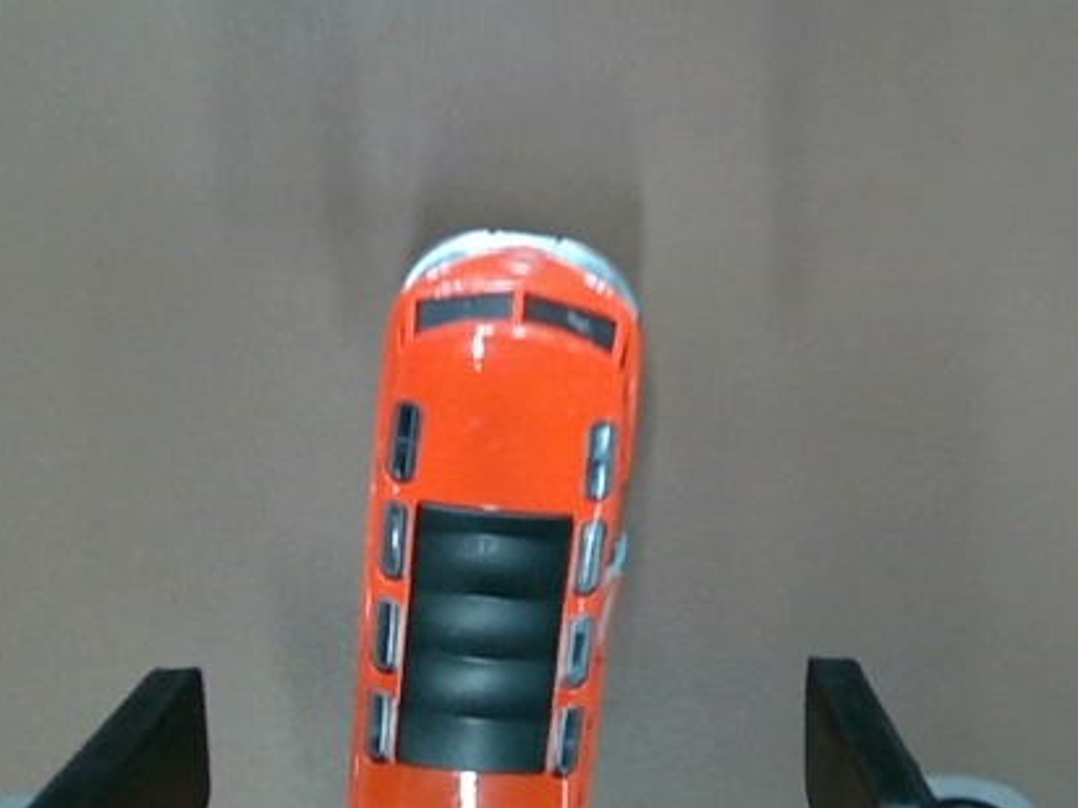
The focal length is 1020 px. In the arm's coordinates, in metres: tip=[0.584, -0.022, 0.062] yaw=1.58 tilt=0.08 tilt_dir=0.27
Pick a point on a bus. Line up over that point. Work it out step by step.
Bus: at (495, 579)
Spot straight below the gripper: (514, 657)
Offset right in the picture ≈ -0.003 m
Offset up in the picture ≈ 0.014 m
Picture right, in the arm's axes = (cos(yaw), sin(yaw)) = (cos(1.58), sin(1.58)) = (-0.009, 1.000)
Picture up, in the arm's axes = (-sin(yaw), cos(yaw)) = (-1.000, -0.009)
Move = offset right × picture right + offset up × picture up = -0.003 × (-0.009, 1.000) + 0.014 × (-1.000, -0.009) = (-0.014, -0.003) m
New position = tip + move = (0.584, -0.022) + (-0.014, -0.003) = (0.570, -0.025) m
Distance to move = √((-0.014)² + (-0.003)²) = 0.014 m
Already lined up (within 0.02 m)? 0.014 < 0.02, so yes
